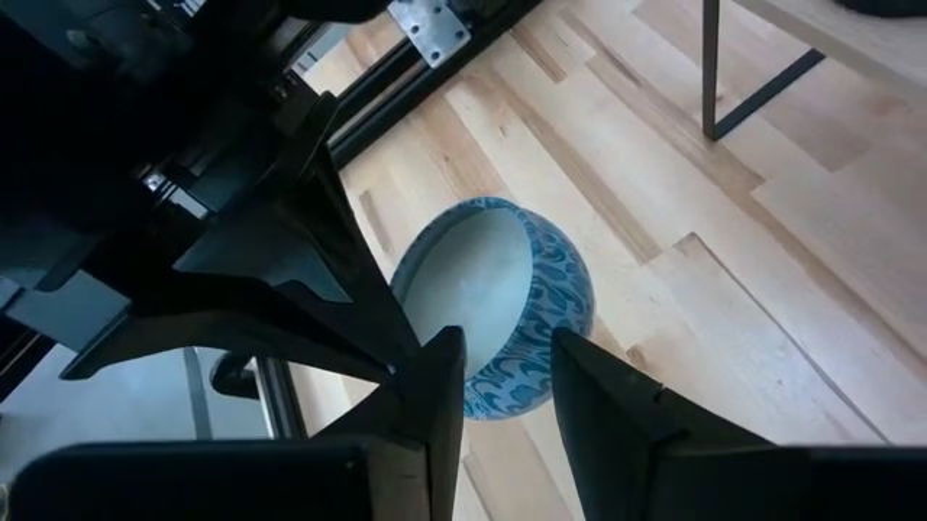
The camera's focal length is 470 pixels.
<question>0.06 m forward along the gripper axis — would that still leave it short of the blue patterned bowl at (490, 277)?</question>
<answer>No</answer>
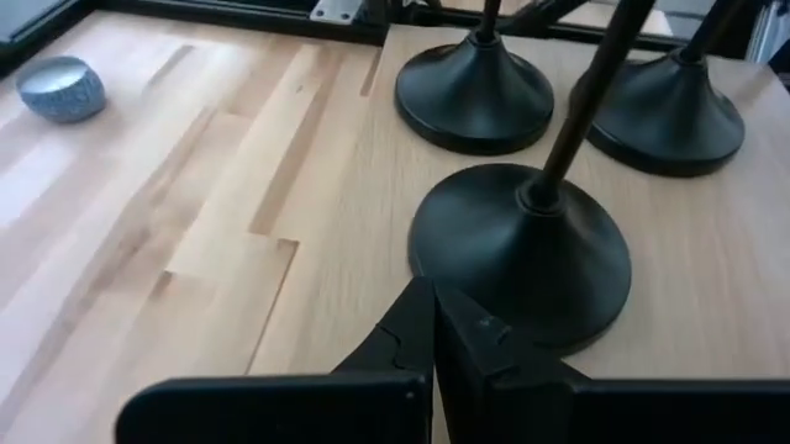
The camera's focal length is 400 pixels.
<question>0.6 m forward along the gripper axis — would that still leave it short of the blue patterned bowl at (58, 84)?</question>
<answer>No</answer>
